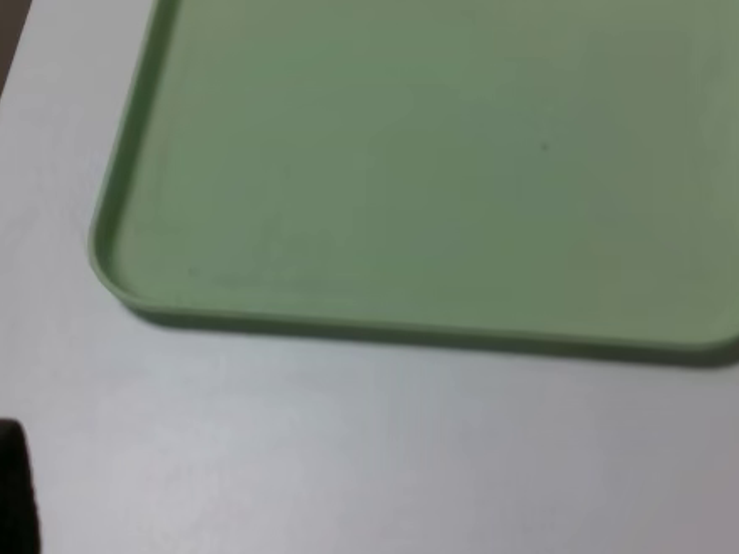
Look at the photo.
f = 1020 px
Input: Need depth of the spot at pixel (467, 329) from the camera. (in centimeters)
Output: 38.7 centimeters
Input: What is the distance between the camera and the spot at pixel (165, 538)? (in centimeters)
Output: 37.1 centimeters
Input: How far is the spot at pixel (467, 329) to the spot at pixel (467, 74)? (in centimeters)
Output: 11.9 centimeters
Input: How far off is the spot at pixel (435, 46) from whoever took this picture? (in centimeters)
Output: 44.7 centimeters
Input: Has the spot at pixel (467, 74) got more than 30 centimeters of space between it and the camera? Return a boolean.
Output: True
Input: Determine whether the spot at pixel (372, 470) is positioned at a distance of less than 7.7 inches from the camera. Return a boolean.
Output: False
